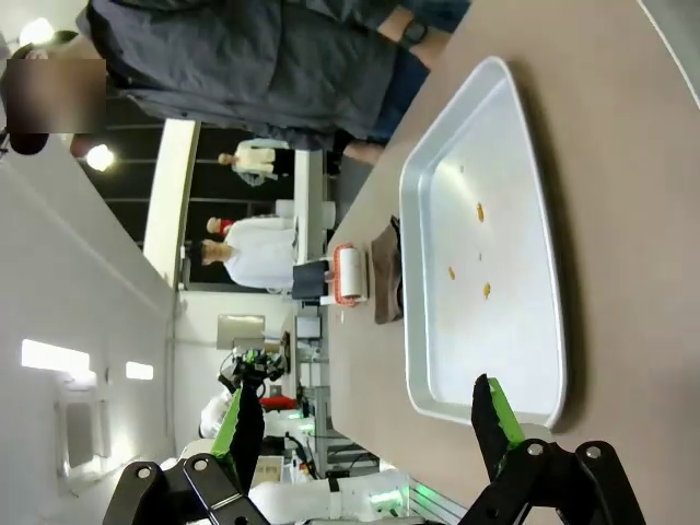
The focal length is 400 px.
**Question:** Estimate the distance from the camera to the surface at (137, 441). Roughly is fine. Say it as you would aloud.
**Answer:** Three hundred sixty-six centimetres

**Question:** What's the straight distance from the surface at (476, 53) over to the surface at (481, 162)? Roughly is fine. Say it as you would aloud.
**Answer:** Fourteen centimetres

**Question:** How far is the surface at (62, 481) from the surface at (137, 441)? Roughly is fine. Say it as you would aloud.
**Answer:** One hundred seventy-eight centimetres

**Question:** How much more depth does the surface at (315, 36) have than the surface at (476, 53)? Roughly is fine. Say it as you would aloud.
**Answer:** Twenty-two centimetres

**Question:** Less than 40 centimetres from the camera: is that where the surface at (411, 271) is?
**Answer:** No

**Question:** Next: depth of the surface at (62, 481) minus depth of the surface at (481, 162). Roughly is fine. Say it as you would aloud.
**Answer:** One hundred fifty-five centimetres

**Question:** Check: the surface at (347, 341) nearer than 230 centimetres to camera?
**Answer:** Yes

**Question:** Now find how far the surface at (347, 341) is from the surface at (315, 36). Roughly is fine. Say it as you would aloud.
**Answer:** Seventy-two centimetres

